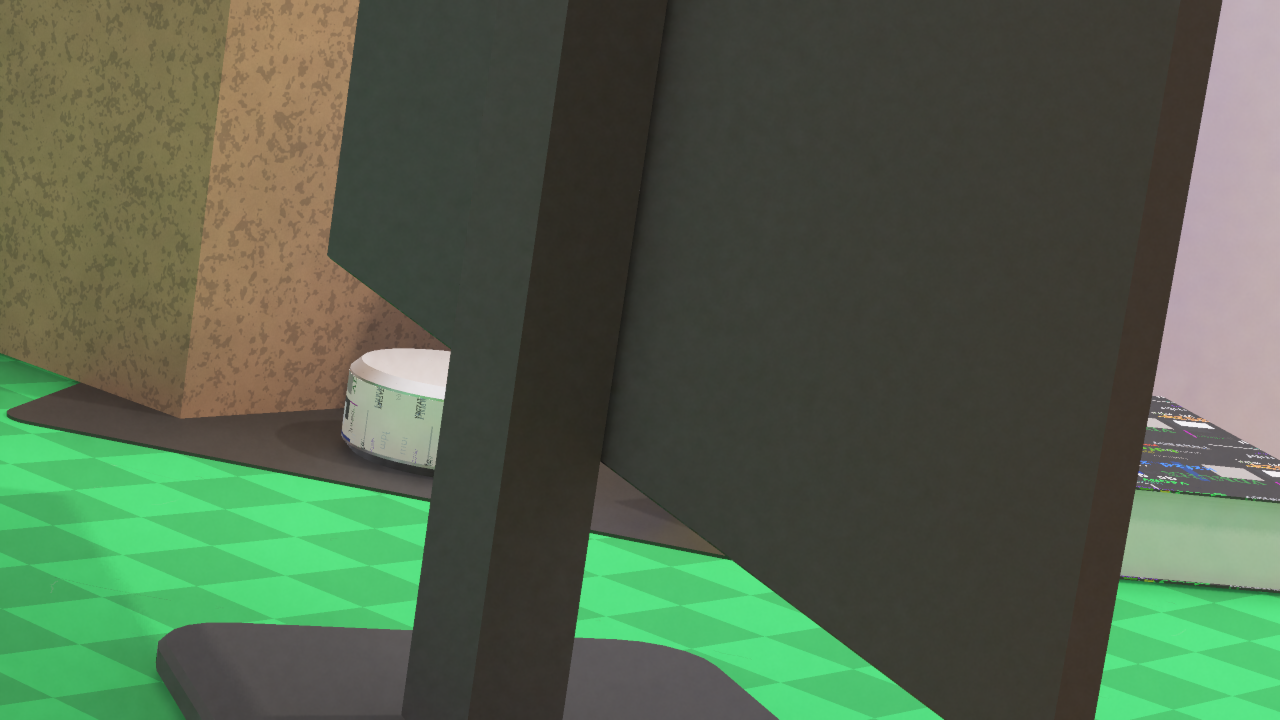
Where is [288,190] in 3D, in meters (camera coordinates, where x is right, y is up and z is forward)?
(-0.139, 0.067, 1.173)

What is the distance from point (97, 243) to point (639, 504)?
9.72 inches

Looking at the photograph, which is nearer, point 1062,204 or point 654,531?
point 1062,204

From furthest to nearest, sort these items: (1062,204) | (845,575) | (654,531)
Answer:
(654,531) > (845,575) > (1062,204)

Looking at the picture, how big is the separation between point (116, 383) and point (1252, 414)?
9.960ft

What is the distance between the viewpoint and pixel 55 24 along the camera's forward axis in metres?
1.20

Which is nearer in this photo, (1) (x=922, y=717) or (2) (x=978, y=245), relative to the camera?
(2) (x=978, y=245)

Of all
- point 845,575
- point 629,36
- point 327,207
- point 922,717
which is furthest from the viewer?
point 327,207

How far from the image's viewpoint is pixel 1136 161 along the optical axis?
506 mm

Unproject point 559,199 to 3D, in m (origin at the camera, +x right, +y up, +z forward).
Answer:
(-0.019, 0.039, 0.719)

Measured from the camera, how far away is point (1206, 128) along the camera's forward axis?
3940mm

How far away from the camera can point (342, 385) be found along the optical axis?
121.9cm

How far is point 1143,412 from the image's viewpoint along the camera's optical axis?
0.51 meters

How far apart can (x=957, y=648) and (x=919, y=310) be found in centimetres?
6.9

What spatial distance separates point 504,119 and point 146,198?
0.45m

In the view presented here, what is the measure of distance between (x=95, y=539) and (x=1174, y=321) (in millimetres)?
3153

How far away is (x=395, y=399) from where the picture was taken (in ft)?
3.66

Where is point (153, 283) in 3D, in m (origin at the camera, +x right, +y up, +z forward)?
(-0.191, 0.030, 1.165)

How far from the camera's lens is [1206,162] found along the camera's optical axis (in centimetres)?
394.9

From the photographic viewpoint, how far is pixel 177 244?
1154 mm

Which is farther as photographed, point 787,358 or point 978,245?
point 787,358

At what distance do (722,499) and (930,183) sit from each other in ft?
0.38

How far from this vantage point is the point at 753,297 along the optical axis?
0.66 meters
